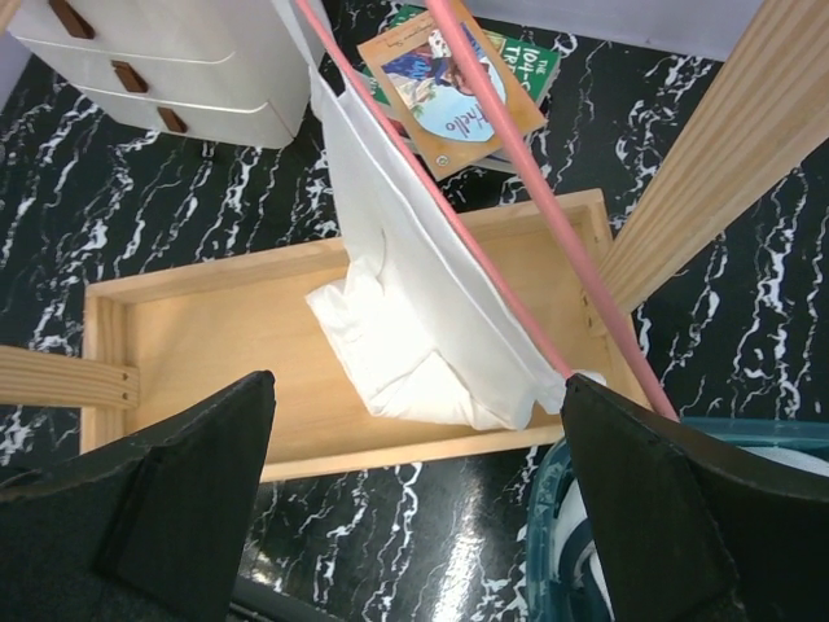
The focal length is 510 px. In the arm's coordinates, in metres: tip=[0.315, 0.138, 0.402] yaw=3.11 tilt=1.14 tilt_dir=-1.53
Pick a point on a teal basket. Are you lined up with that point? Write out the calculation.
Teal basket: at (746, 433)
Going straight down, the gripper lands at: (474, 430)
Offset right in the picture ≈ 0.228 m
Offset up in the picture ≈ -0.008 m
Picture right, in the arm's axes = (cos(yaw), sin(yaw)) = (cos(3.11), sin(3.11)) = (-1.000, 0.032)
Picture up, in the arm's axes = (-sin(yaw), cos(yaw)) = (-0.032, -1.000)
Move = offset right · picture right + offset up · picture up = 0.228 · (-1.000, 0.032) + (-0.008) · (-0.032, -1.000) = (-0.228, 0.015) m
Target = tip + move = (0.315, 0.138) + (-0.228, 0.015) = (0.087, 0.153) m
Distance to move = √((-0.228)² + 0.015²) = 0.228 m
Lined up (within 0.02 m)? 0.228 ≥ 0.02, so no
